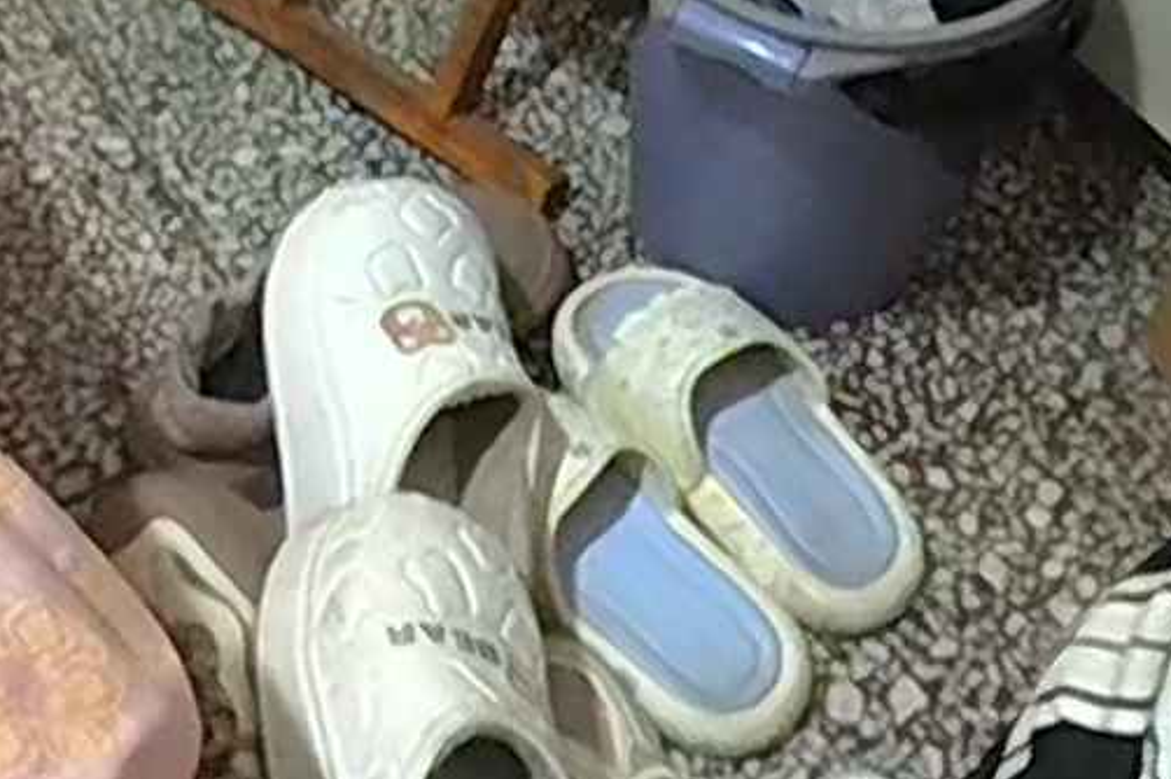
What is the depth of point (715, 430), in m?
0.794
